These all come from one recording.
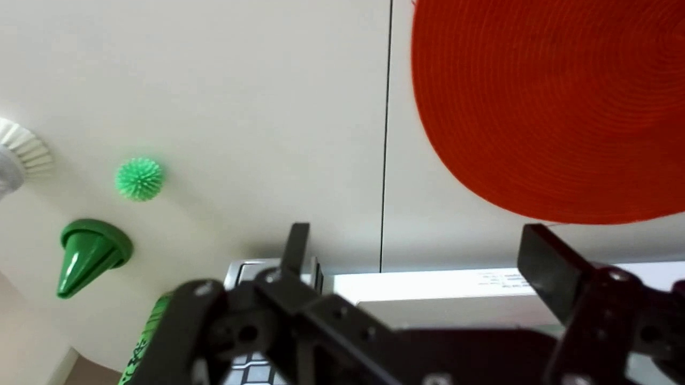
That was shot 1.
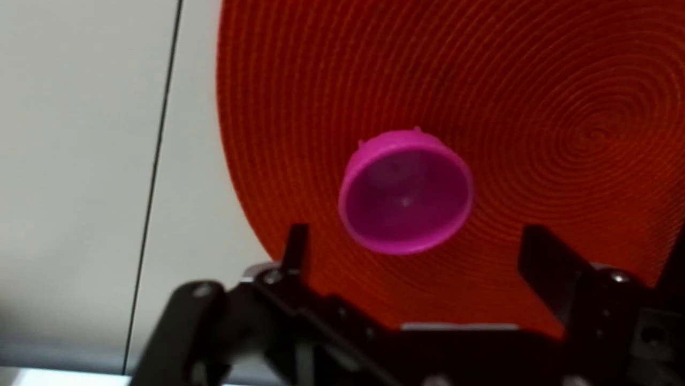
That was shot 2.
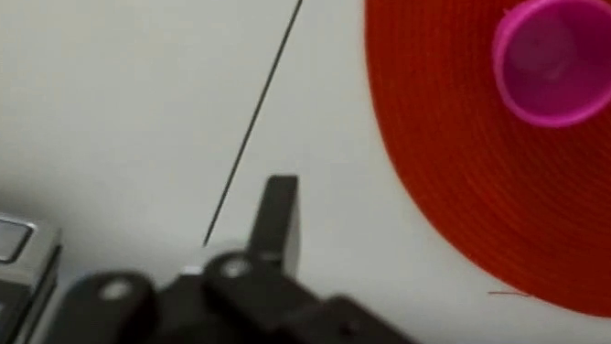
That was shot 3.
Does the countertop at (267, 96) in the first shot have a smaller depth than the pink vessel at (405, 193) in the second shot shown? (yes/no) No
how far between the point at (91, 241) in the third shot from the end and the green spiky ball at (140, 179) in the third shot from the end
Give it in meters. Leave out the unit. 0.124
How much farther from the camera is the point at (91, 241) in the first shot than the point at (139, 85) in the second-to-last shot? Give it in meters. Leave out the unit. 0.235
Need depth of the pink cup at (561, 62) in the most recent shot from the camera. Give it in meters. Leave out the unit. 0.308
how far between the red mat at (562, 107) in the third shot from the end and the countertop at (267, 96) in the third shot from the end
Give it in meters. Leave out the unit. 0.231
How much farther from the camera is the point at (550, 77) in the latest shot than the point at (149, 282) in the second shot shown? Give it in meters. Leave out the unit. 0.069
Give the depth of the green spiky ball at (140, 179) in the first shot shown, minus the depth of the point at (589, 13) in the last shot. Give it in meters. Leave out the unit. 0.065
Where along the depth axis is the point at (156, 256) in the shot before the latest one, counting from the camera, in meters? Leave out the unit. 0.228
